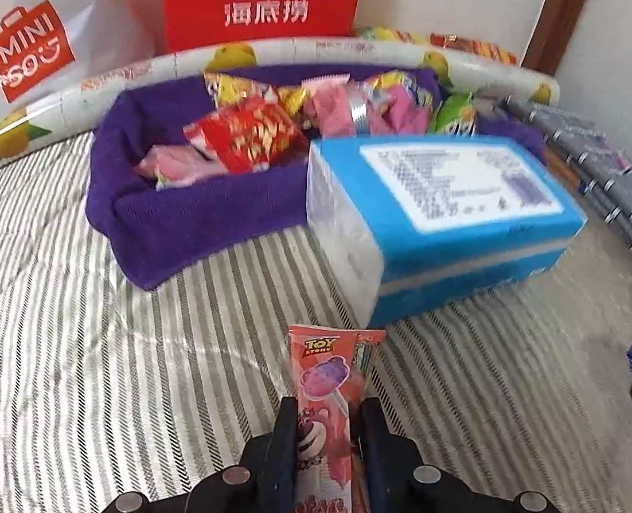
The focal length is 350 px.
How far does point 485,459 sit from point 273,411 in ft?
0.338

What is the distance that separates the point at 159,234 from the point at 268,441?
13.2 cm

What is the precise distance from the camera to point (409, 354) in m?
0.165

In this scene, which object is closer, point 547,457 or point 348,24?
point 547,457

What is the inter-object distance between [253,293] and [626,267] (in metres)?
0.334

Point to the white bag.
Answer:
[31, 51]

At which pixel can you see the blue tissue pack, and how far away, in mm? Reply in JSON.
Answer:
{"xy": [444, 219], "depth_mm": 148}

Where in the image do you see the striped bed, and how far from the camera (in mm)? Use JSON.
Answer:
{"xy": [49, 378], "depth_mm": 139}

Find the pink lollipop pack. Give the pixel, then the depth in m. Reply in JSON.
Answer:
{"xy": [328, 470], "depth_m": 0.084}

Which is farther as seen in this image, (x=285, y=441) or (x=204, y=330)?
(x=204, y=330)

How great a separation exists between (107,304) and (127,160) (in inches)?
4.00

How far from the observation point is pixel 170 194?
179mm

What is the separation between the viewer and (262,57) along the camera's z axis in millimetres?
326

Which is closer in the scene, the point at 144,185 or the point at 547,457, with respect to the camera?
the point at 547,457

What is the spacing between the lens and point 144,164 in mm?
221

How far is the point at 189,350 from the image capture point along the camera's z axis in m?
0.159

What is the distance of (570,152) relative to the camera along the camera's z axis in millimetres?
312

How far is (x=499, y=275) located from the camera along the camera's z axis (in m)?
0.186

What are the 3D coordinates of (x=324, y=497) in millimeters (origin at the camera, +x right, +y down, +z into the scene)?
(2, 65, 80)

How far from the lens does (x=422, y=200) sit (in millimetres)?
155

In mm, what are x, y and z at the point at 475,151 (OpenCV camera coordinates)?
(96, -69, 196)
